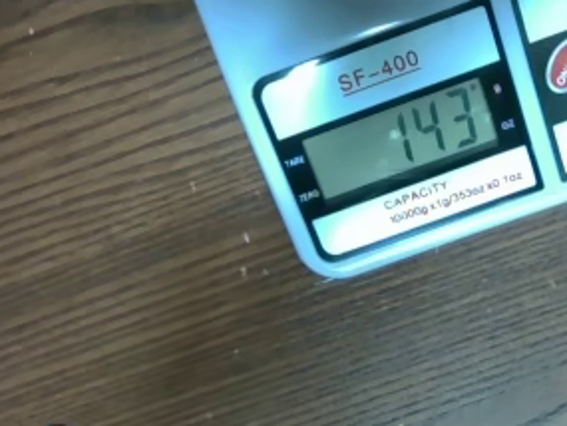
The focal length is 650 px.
(1) I want to know how far the point at <140, 202> is from the camera. Measure in cm. Use a full sentence.
Solution: The z-distance from the camera to the point at <140, 202> is 21.4 cm.
(2) The point at <195, 54> is less than 12 cm from camera, true? Yes or no?
Solution: No
(3) How distant is the point at <8, 391> from the white digital scale @ <534, 96>? Measure in cm. Use a full sentence.
Solution: Measured in 3D, the distance from the white digital scale @ <534, 96> to the point at <8, 391> is 19.2 cm.
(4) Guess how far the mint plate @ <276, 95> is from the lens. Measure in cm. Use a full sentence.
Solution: This photo doesn't show any mint plate.
